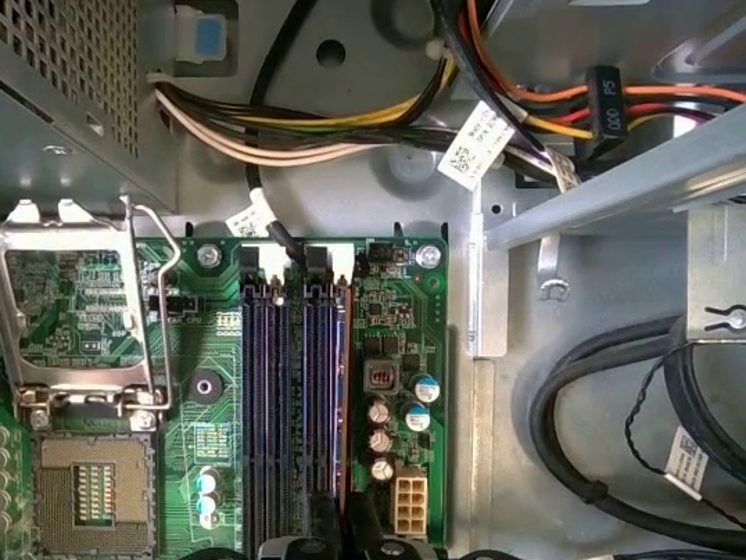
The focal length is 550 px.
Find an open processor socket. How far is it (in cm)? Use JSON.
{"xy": [96, 491], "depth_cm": 18.4}
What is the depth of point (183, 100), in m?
0.166
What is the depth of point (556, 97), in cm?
15.5
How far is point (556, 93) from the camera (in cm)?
15.5
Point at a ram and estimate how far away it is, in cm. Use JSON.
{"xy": [343, 402], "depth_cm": 17.1}
